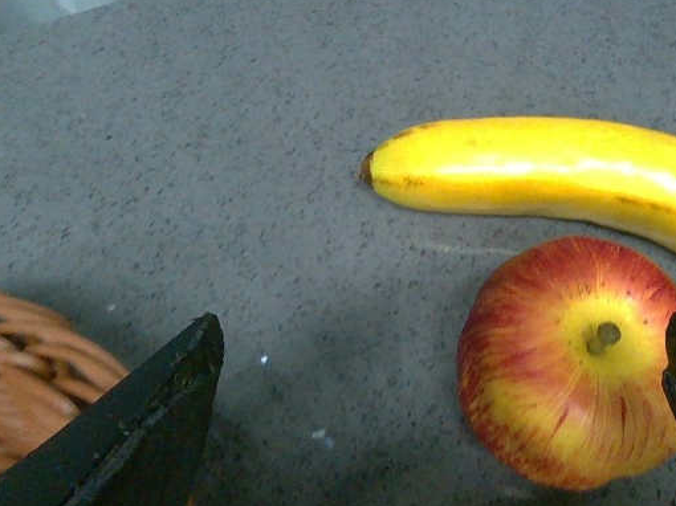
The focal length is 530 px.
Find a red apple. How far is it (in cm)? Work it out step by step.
Position in the image: (574, 366)
Edge pixels: (564, 488), (580, 237)
Span in the image = sqrt((580 - 564)^2 + (488 - 237)^2) = 252 px
Actual span: about 6.8 cm
Distance from the camera = focal length * actual span / span in the image = 530 * 6.8 / 252 = 14.3 cm
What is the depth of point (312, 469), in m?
0.183
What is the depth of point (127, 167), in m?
0.255
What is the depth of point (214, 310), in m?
0.214
